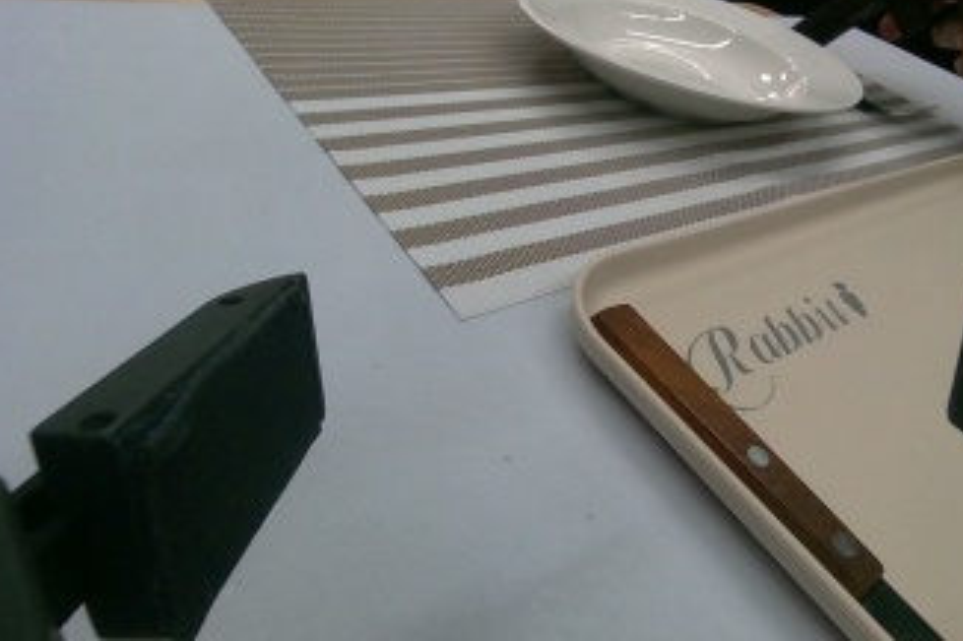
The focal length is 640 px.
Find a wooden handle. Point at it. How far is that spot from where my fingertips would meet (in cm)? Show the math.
Where the fingertips would meet: at (621, 329), depth ≈ 11.4 cm
Wooden handle: at (642, 350), depth ≈ 18.4 cm
Forward = object depth - fingertip depth = 18.4 - 11.4 = 7.0 cm
Right of the fingertips ≈ 1.2 cm
Down from the fingertips ≈ 1.1 cm
Straight-line distance = sqrt(forward^2 + right^2 + down^2) = sqrt(7.0^2 + 1.2^2 + 1.1^2) = 7.2 cm
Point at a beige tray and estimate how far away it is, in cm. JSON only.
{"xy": [861, 261], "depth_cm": 27.9}
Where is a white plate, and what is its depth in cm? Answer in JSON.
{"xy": [707, 60], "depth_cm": 44.1}
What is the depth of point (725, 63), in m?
0.44
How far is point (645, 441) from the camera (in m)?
0.18
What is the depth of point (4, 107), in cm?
23.1
